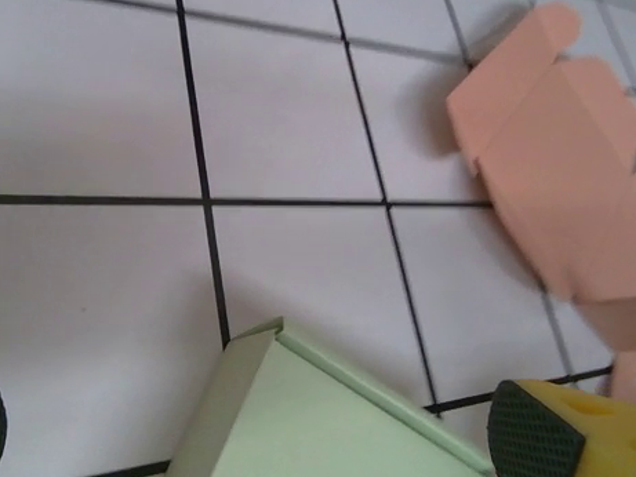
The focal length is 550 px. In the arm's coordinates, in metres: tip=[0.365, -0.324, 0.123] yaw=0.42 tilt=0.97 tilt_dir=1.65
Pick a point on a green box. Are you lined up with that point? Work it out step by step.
Green box: at (331, 452)
Where the gripper would land if lowered vertically: (96, 427)
Offset right in the image: about 0.068 m
Offset up in the image: about -0.007 m
Image right, in the arm's axes = (cos(yaw), sin(yaw)) = (cos(0.42), sin(0.42)) = (0.913, 0.408)
Image up, in the arm's axes = (-sin(yaw), cos(yaw)) = (-0.408, 0.913)
Move = offset right * image right + offset up * image up = 0.068 * (0.913, 0.408) + (-0.007) * (-0.408, 0.913) = (0.065, 0.021) m
Goal = tip + move = (0.365, -0.324) + (0.065, 0.021) = (0.430, -0.303) m
Length of the move = sqrt(0.065^2 + 0.021^2) = 0.068 m
Lined up (within 0.02 m)? 0.068 >= 0.02, so no
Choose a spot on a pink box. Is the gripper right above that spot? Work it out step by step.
Pink box: at (573, 167)
Where the gripper would land if lowered vertically: (96, 427)
Offset right in the image: about 0.289 m
Offset up in the image: about 0.164 m
Image right, in the arm's axes = (cos(yaw), sin(yaw)) = (cos(0.42), sin(0.42)) = (0.913, 0.408)
Image up, in the arm's axes = (-sin(yaw), cos(yaw)) = (-0.408, 0.913)
Move = offset right * image right + offset up * image up = 0.289 * (0.913, 0.408) + 0.164 * (-0.408, 0.913) = (0.197, 0.268) m
Goal = tip + move = (0.365, -0.324) + (0.197, 0.268) = (0.562, -0.056) m
Length of the move = sqrt(0.197^2 + 0.268^2) = 0.333 m
Lined up (within 0.02 m)? 0.333 >= 0.02, so no
